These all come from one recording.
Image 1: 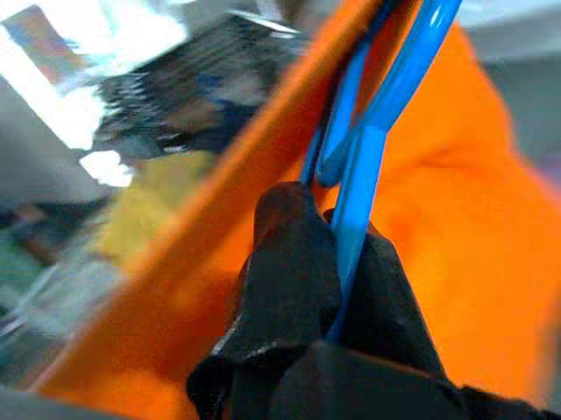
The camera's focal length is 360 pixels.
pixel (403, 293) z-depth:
63 mm
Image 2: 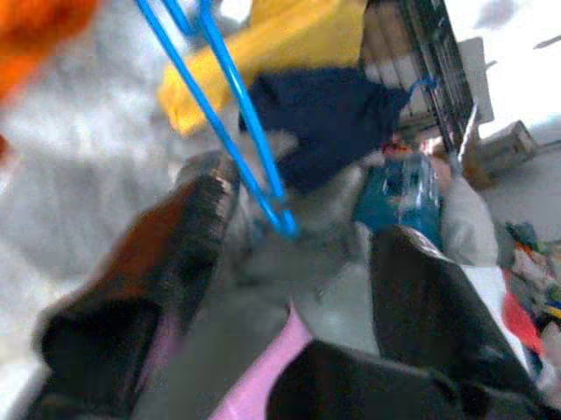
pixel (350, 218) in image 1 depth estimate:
67 mm
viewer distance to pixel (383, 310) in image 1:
60 mm
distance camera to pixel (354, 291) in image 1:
65 mm
